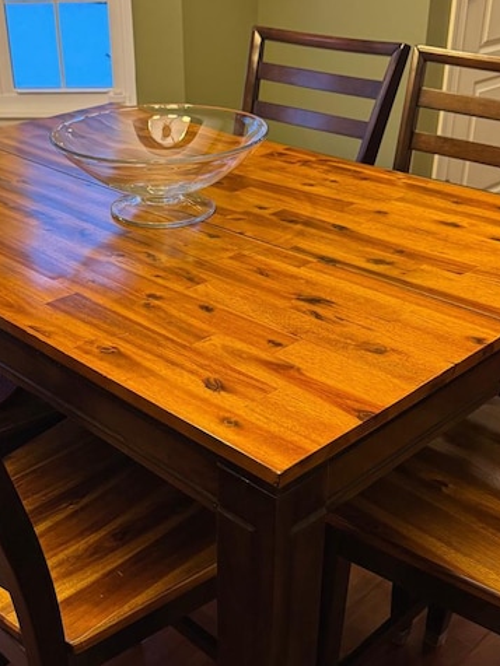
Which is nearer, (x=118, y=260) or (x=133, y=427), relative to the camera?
(x=133, y=427)

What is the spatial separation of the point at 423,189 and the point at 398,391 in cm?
86

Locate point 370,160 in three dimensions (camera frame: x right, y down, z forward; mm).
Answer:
(288, -415, 2108)

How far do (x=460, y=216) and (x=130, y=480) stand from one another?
0.77 metres

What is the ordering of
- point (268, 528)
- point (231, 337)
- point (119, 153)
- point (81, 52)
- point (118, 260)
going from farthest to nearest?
point (81, 52)
point (119, 153)
point (118, 260)
point (231, 337)
point (268, 528)

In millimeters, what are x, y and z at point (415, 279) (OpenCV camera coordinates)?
(249, -81, 1321)

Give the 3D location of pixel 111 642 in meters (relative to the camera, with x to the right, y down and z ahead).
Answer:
(-0.18, 0.41, 1.10)

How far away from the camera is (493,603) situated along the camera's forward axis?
45.1 inches

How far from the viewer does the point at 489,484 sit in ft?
4.43

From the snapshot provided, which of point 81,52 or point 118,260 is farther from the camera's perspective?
point 81,52

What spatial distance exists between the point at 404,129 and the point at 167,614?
1334mm

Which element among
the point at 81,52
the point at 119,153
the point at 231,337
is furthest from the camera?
the point at 81,52

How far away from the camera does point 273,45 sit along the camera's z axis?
3.58 m

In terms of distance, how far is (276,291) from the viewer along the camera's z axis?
127 cm

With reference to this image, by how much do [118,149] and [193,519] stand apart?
88 centimetres

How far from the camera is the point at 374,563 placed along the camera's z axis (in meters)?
1.27

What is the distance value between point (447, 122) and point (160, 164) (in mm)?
2155

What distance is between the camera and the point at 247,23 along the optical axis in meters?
3.56

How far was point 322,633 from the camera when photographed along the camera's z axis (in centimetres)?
137

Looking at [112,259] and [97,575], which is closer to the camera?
[97,575]

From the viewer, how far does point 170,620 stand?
1168 millimetres

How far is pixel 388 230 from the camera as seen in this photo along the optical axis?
5.01 feet

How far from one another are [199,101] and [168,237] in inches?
82.1
